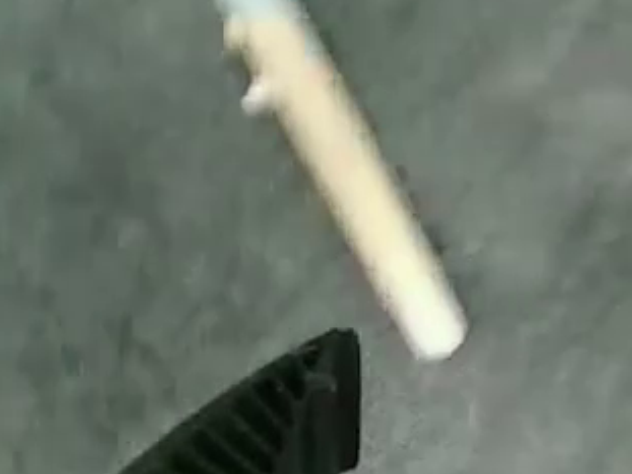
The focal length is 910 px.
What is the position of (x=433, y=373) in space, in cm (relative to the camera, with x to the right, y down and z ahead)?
(2.6, 3.0, 20.3)

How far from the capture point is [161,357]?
0.691 feet

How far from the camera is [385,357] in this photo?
0.204m

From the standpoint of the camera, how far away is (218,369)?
209 mm

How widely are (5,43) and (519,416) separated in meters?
0.137

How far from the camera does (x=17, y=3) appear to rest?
201mm

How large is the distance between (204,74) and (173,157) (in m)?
0.019

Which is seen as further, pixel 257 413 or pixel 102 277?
pixel 102 277

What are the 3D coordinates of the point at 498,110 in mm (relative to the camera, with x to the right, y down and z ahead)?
(39, -27, 191)

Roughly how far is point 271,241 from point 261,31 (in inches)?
1.76

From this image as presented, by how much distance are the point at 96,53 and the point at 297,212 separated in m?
0.053

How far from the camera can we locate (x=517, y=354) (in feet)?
0.657

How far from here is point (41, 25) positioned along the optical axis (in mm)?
201

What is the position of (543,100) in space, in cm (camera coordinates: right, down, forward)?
(4.8, -2.9, 19.0)

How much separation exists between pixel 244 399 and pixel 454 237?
91 mm

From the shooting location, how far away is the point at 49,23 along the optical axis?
0.659ft

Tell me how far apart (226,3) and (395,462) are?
0.107 m

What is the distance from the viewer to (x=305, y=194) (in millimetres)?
200

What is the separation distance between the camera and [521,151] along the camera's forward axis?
192 millimetres

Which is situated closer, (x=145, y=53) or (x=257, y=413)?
(x=257, y=413)
